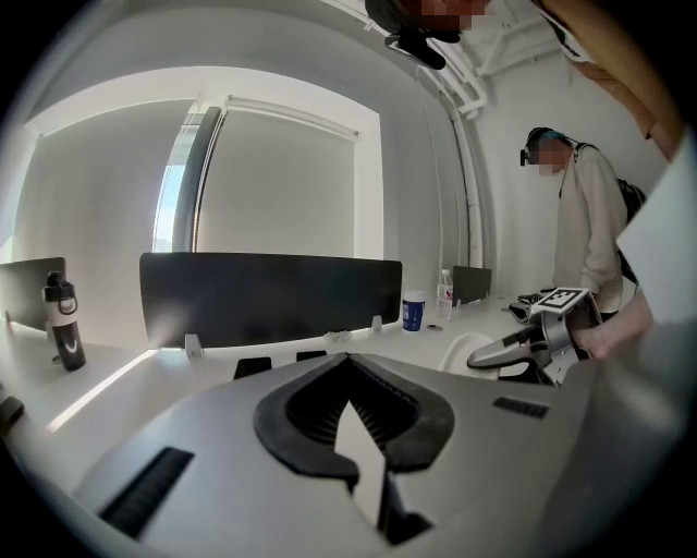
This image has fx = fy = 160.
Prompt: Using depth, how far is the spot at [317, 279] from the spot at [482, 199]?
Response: around 175.5 centimeters

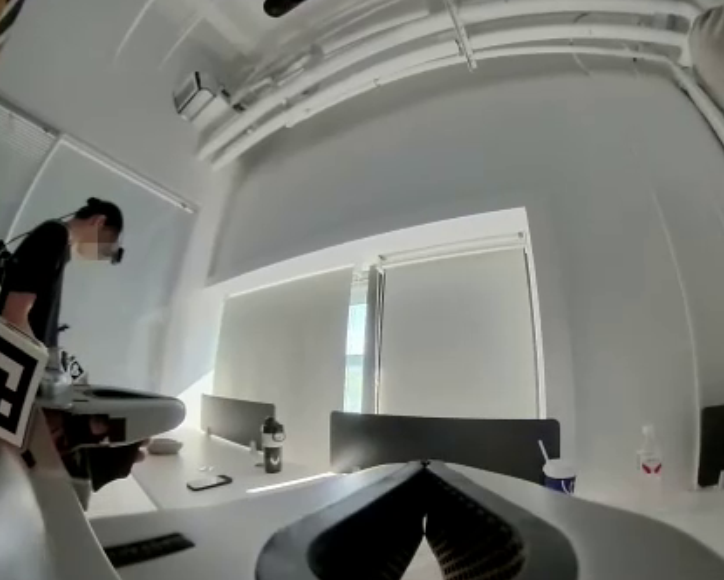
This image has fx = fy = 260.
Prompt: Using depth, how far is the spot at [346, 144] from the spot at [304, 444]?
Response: around 171.2 centimeters

